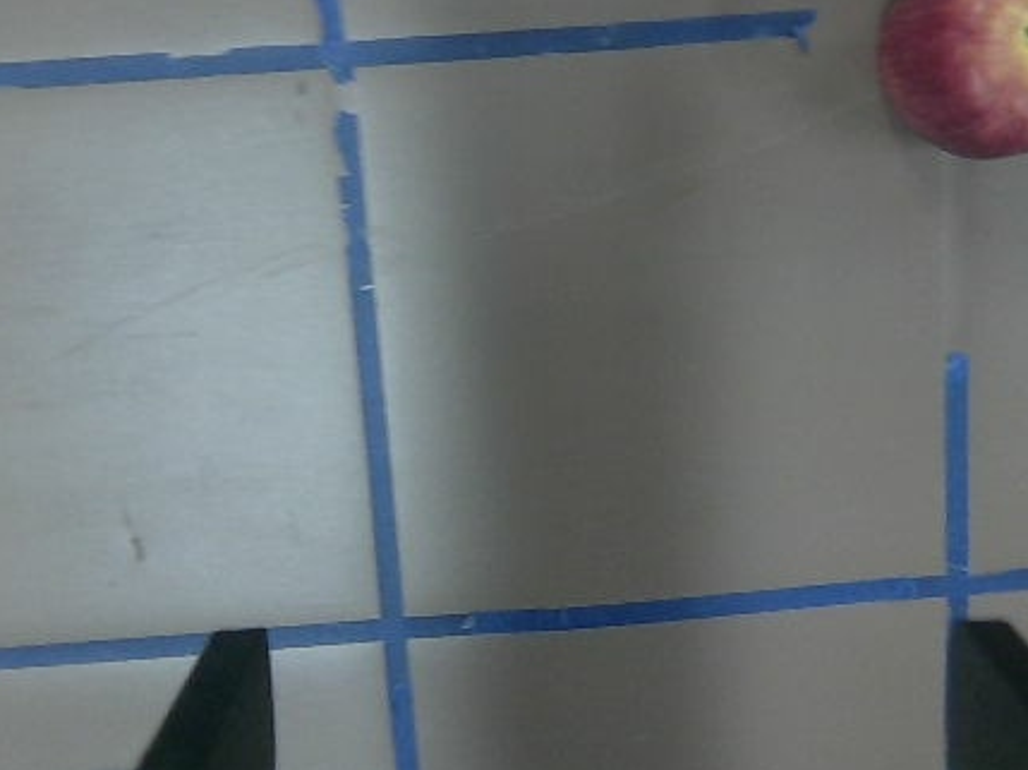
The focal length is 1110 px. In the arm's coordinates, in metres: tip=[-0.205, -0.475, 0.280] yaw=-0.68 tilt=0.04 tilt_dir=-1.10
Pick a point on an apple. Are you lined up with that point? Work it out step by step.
Apple: at (1002, 51)
Going straight down, the gripper lands at: (524, 300)
Error right in the picture ~ 0.158 m
Error up in the picture ~ 0.091 m
Picture right, in the arm's axes = (cos(yaw), sin(yaw)) = (cos(-0.68), sin(-0.68)) = (0.778, -0.629)
Picture up, in the arm's axes = (-sin(yaw), cos(yaw)) = (0.629, 0.778)
Move = error right * picture right + error up * picture up = 0.158 * (0.778, -0.629) + 0.091 * (0.629, 0.778) = (0.180, -0.029) m
New position = tip + move = (-0.205, -0.475) + (0.180, -0.029) = (-0.025, -0.504) m
Length of the move = sqrt(0.180**2 + (-0.029)**2) = 0.182 m
Lined up (within 0.02 m)? 0.182 >= 0.02, so no
